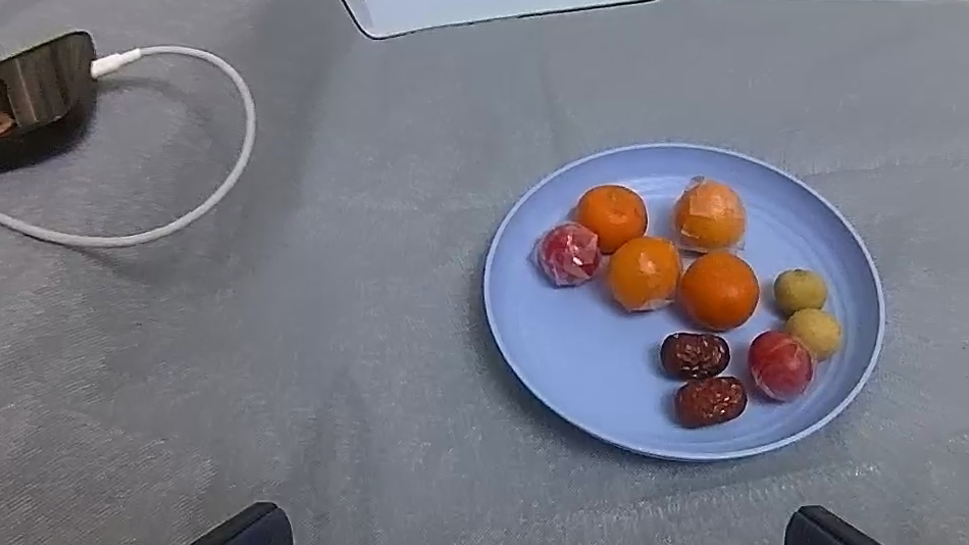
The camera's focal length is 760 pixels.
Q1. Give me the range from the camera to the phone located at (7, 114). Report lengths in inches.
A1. 9.7in

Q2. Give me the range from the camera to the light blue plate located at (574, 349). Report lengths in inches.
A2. 14.5in

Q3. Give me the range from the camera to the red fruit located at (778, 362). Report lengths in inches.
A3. 13.1in

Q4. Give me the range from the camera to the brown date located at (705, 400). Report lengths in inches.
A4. 13.2in

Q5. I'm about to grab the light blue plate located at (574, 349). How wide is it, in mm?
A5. 199mm

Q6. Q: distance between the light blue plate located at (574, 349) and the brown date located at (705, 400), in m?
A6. 0.070m

